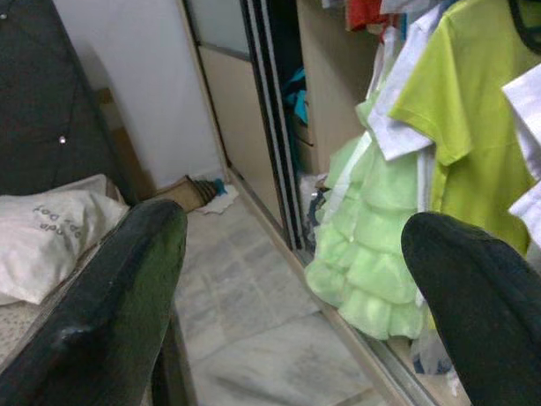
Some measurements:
Depth comparison between the point at 457,10 and the point at 100,282: which is farther? Tell me briefly. the point at 457,10
Compared with the point at 284,148, is the point at 393,316 farther from the camera? Write 1 for yes and 0 for no. 0
Which one is more distant from the lens: the point at 413,224 or the point at 275,100? Tell me briefly. The point at 275,100 is more distant.
Depth estimate for the point at 293,164, please. (in cm) Roughly is fine. Tell me briefly. About 112 cm from the camera.
Determine the distance from the point at 393,316 to the point at 293,164. (in cm) Roughly is fine. Tell me briefly. Roughly 56 cm.
Distance from the point at 275,100 to the point at 284,148 (cm)? Roughly is fine. Tell me briefly. About 15 cm, straight-line.
